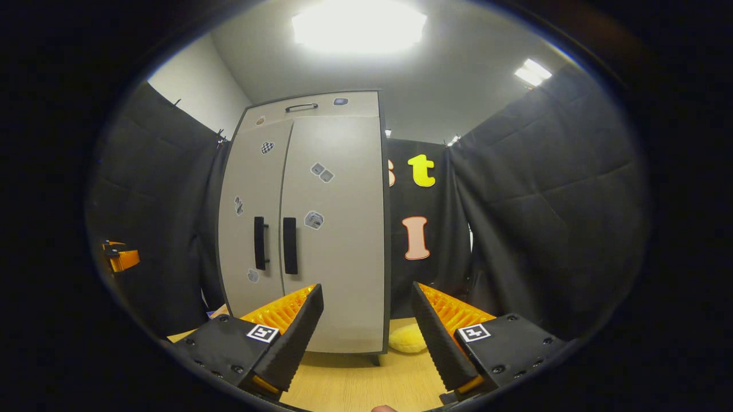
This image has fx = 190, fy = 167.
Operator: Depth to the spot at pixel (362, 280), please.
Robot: 43.9 centimeters
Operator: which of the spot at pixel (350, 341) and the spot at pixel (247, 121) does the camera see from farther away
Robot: the spot at pixel (247, 121)
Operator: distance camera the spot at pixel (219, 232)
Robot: 43.6 centimeters
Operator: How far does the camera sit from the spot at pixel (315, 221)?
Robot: 46.6 centimeters
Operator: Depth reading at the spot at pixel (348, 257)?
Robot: 45.0 centimeters
